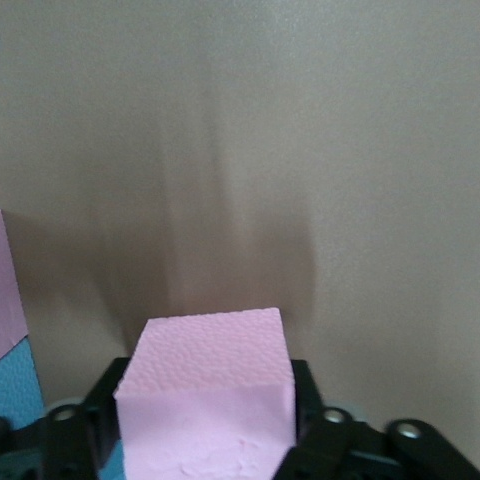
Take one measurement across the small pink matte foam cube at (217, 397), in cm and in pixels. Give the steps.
Actual size ≈ 5.6 cm
Edge pixels: (118, 407), (294, 391)
Size in pixels = sqrt((294 - 118)^2 + (407 - 391)^2) = 177 px
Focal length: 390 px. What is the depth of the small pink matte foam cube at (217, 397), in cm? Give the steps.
Depth = focal length * actual size / size in pixels = 390 * 5.6 / 177 = 12.3 cm
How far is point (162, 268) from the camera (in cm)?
17.3
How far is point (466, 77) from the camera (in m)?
0.154
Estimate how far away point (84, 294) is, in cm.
17.6
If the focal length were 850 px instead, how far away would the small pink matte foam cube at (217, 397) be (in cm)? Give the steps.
Depth = focal length * actual size / size in pixels = 850 * 5.6 / 177 = 26.9 cm
